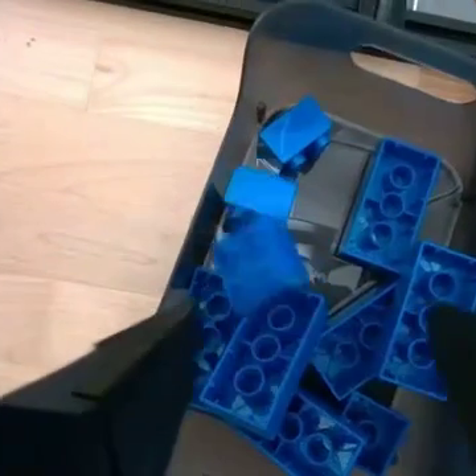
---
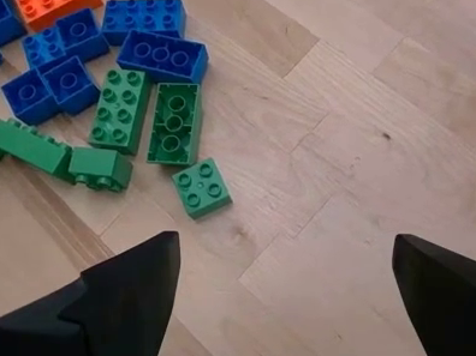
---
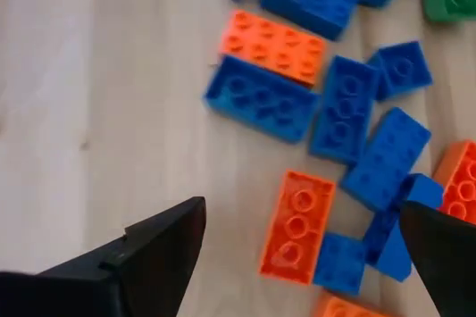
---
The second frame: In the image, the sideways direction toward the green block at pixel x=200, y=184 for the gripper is left.
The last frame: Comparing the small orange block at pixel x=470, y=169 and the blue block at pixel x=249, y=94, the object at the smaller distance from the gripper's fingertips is the blue block.
